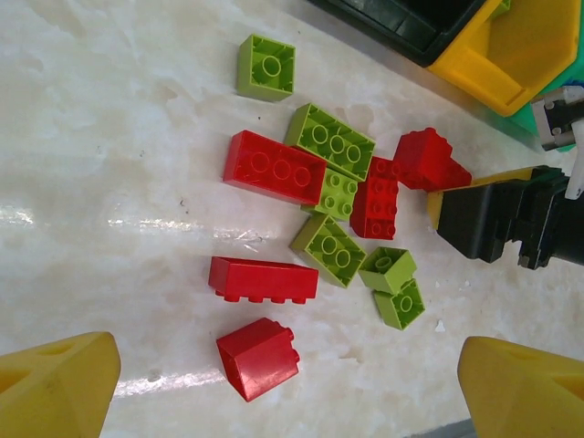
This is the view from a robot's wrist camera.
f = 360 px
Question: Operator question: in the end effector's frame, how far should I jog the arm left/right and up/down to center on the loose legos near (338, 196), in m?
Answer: Shift 0.035 meters right and 0.025 meters down.

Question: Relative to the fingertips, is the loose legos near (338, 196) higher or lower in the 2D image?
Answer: In the 2D image, the loose legos near (338, 196) appears higher than the fingertips.

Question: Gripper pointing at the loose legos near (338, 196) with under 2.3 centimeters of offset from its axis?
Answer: No

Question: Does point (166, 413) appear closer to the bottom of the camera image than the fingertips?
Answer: Yes.

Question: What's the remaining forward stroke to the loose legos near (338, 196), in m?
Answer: Around 0.172 meters to go.

